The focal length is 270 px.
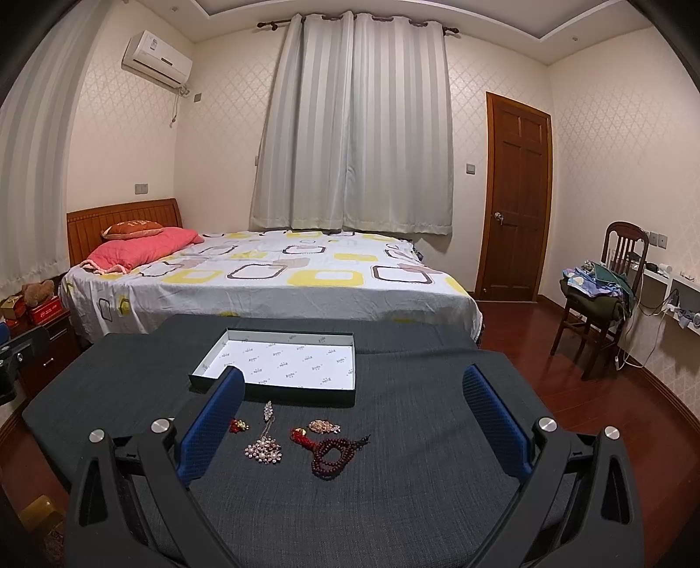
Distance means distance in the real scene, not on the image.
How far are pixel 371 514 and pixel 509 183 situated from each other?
2.655m

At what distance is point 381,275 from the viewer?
98.4 centimetres

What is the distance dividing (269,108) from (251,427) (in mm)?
2365

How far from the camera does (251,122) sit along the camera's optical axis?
74.75 inches

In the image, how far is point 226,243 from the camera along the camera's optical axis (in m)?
1.701

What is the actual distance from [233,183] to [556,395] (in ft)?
9.426

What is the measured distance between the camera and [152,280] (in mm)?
899

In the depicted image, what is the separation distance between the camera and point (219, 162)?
2.007 m

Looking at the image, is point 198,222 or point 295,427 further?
point 198,222

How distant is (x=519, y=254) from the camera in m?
2.287

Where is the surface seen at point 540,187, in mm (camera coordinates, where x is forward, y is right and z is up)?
(2058, 1873, 1069)

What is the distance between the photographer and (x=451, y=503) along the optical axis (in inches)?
10.05

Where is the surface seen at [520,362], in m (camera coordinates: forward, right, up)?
(1.448, 1.075, -0.441)

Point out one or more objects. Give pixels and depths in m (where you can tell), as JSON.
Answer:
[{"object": "dark red bead bracelet", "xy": [335, 452]}, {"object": "gold brooch", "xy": [323, 426], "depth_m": 0.397}, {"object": "door", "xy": [517, 206], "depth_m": 2.125}, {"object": "pearl brooch", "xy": [264, 450], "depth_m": 0.334}]

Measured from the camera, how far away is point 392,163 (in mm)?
1959

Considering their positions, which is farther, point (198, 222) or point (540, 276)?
point (540, 276)

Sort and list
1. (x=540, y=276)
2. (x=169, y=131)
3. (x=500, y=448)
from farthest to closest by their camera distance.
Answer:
(x=540, y=276) → (x=169, y=131) → (x=500, y=448)

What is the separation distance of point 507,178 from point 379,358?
7.692 ft
